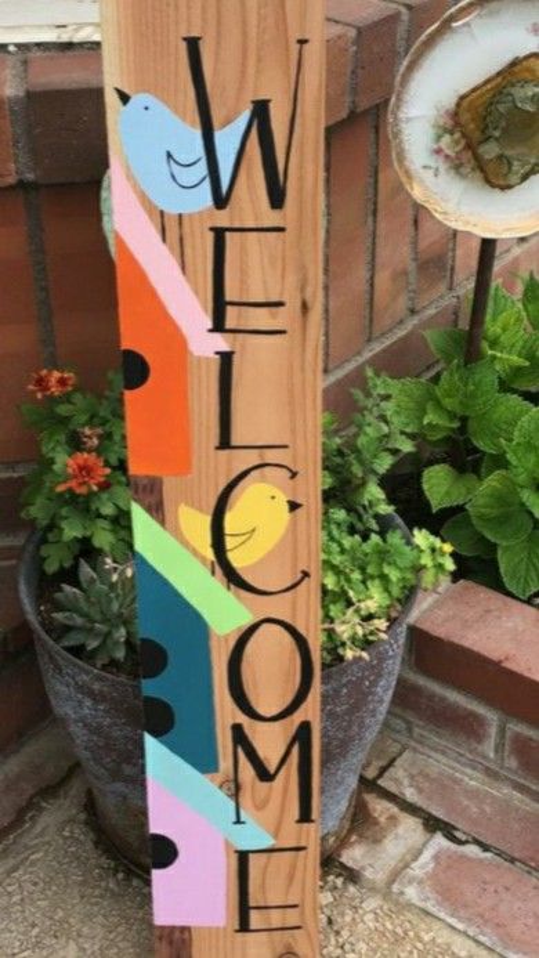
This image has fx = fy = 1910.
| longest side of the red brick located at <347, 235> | 0.2 metres |
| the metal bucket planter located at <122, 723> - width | 0.3 metres |
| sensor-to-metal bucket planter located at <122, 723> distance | 1.4 metres |
